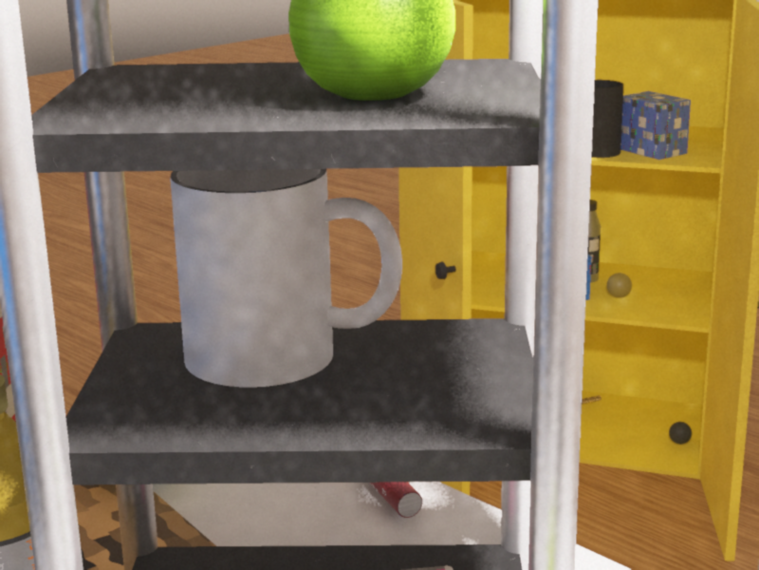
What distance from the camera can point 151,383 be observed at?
619 millimetres

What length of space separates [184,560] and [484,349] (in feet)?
0.728

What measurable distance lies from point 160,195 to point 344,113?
3337 mm

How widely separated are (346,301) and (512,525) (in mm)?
2214

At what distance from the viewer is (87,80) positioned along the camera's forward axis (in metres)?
0.608

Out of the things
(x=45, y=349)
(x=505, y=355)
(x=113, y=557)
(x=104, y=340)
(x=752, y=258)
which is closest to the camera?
(x=45, y=349)

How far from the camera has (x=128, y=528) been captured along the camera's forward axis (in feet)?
2.388

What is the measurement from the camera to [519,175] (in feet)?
2.141

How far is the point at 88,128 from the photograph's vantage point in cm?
51.1

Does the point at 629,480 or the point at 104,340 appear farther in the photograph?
the point at 629,480

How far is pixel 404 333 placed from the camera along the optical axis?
2.205 feet

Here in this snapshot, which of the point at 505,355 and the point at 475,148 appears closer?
the point at 475,148

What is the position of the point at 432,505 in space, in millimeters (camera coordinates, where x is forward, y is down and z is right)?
(813, 141, 34)

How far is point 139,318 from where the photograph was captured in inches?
112.33

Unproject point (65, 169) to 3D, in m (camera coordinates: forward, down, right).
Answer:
(0.508, -0.046, -0.125)

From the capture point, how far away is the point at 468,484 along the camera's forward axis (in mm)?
2037

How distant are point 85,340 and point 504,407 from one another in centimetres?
226.1
